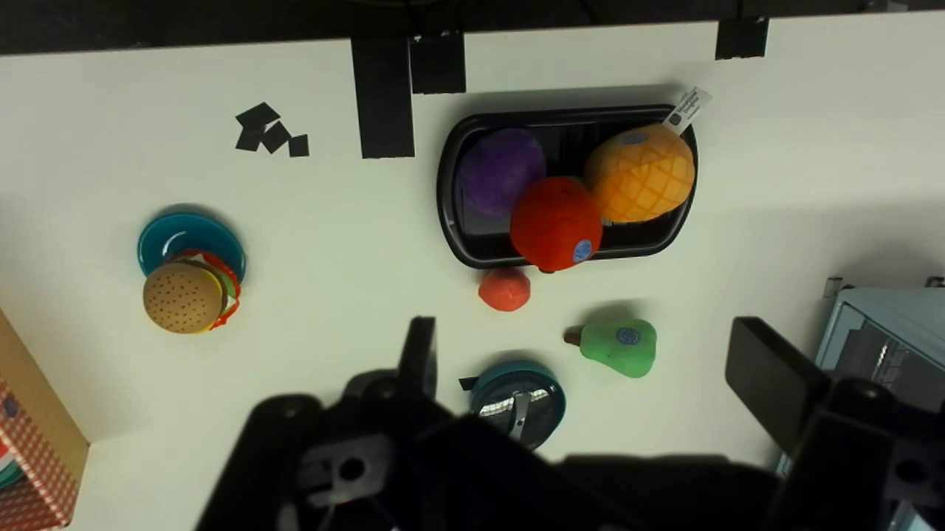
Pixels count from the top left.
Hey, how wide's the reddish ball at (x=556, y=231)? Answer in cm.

7.7

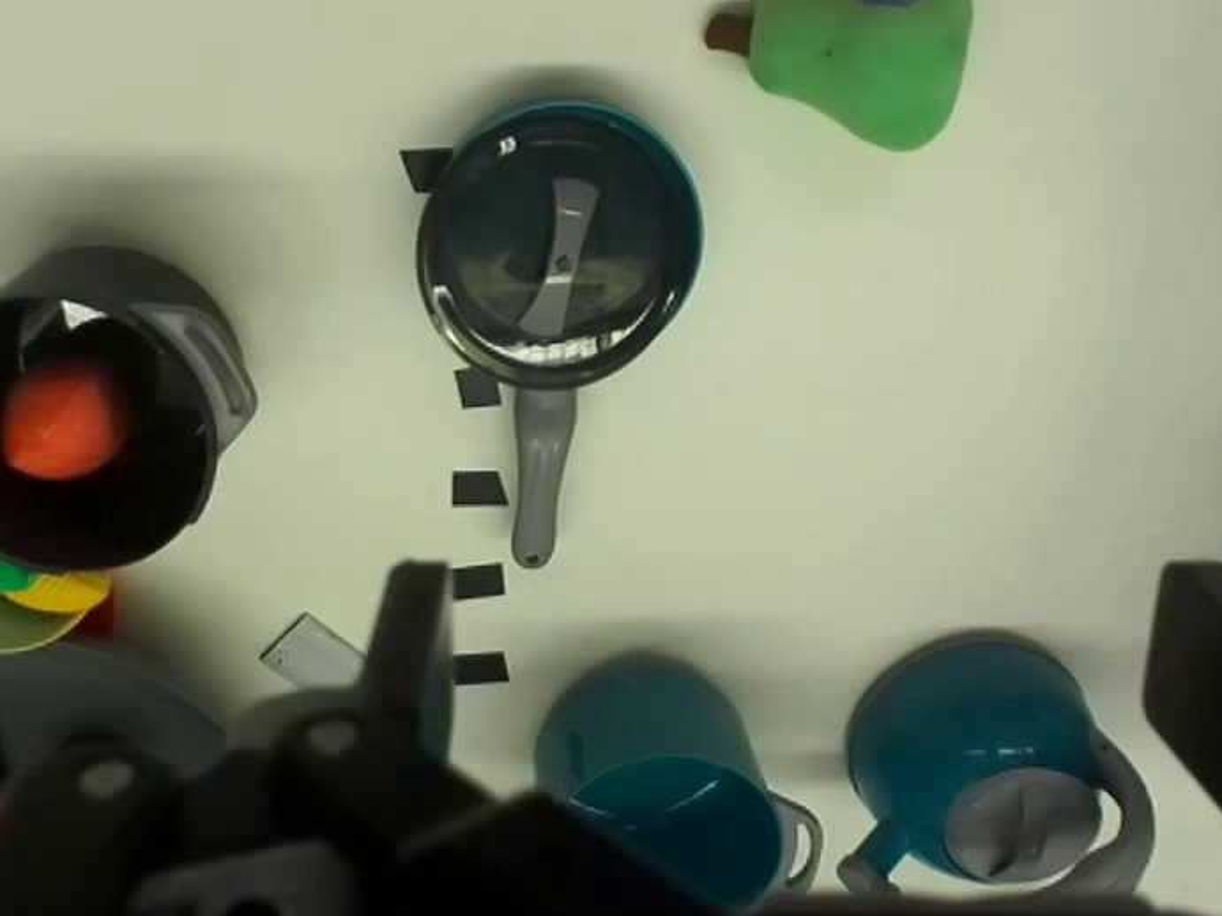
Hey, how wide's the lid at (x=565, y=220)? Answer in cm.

11.8

